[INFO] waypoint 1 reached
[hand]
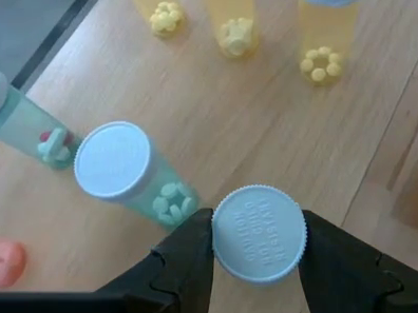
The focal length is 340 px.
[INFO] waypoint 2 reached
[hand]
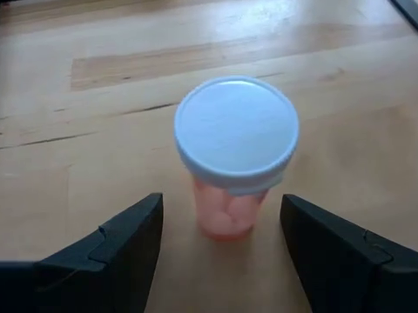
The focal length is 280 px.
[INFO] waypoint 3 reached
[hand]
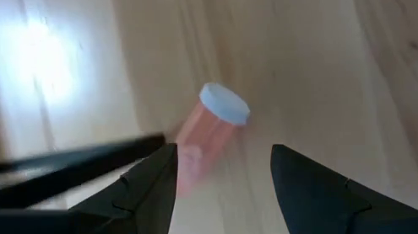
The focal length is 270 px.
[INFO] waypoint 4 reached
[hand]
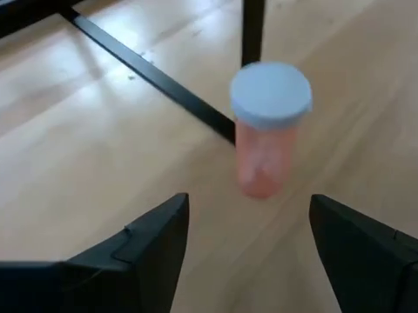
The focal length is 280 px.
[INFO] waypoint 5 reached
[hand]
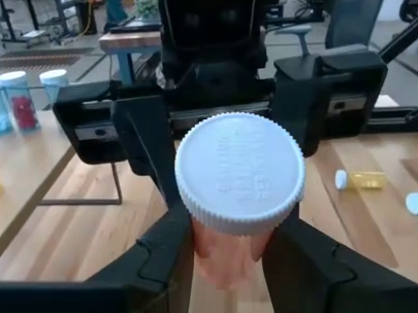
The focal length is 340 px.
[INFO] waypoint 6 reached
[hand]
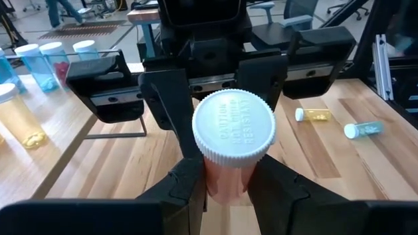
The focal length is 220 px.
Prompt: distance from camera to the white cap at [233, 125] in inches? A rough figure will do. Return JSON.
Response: {"estimate_in": 3}

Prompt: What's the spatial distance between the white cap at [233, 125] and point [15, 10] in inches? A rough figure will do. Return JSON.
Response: {"estimate_in": 249}

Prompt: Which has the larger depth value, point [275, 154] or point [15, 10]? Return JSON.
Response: {"estimate": "point [15, 10]"}

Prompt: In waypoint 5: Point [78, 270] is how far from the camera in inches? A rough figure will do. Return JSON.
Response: {"estimate_in": 15}

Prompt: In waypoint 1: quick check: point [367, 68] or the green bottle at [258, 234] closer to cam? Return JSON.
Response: {"estimate": "green bottle at [258, 234]"}

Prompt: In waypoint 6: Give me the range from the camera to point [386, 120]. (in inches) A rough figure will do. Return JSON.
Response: {"estimate_in": 17}

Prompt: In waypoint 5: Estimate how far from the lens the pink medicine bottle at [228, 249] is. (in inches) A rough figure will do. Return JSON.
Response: {"estimate_in": 3}

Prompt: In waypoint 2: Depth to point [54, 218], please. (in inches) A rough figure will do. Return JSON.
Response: {"estimate_in": 4}

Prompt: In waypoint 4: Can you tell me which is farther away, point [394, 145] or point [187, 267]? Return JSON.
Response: {"estimate": "point [394, 145]"}

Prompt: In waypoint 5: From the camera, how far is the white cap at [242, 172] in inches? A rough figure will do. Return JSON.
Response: {"estimate_in": 3}

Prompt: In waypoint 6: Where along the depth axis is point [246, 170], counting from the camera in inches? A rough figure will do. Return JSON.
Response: {"estimate_in": 3}

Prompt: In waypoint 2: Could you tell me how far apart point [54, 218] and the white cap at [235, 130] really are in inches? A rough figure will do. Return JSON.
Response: {"estimate_in": 4}

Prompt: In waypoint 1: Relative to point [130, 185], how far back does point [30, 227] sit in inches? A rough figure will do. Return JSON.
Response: {"estimate_in": 3}

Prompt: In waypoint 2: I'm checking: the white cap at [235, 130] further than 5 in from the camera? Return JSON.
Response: {"estimate": false}

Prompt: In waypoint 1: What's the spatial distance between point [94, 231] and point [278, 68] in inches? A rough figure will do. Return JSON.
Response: {"estimate_in": 5}

